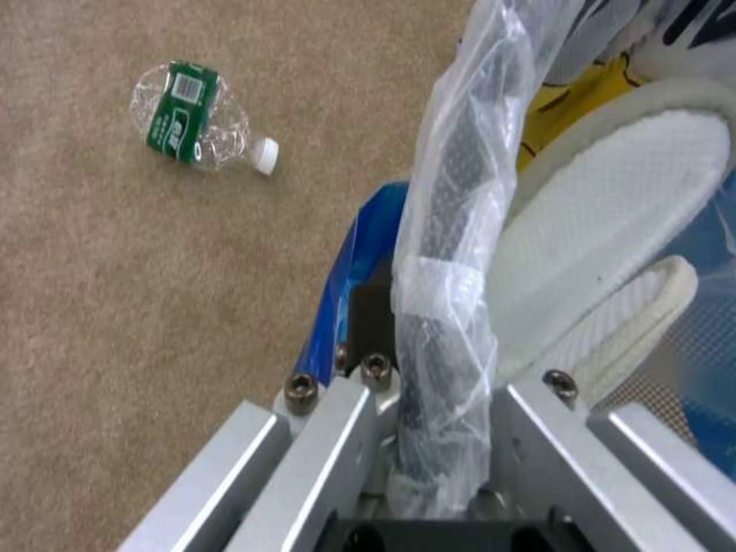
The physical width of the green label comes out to 56 millimetres.
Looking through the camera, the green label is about 401 millimetres away.
